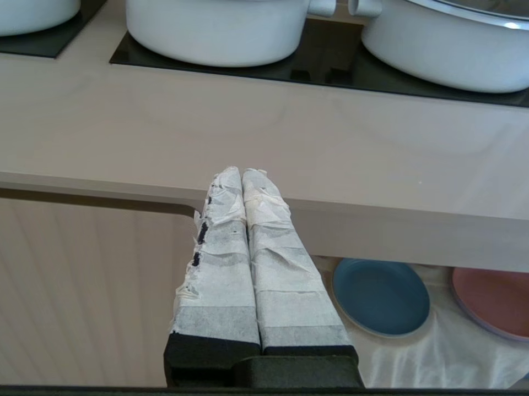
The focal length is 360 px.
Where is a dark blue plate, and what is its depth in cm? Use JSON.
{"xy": [380, 292], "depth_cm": 75.8}
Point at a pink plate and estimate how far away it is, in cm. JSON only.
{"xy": [508, 300], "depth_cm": 76.2}
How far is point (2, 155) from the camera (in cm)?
37.8
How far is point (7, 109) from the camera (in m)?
0.439
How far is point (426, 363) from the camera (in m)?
0.709
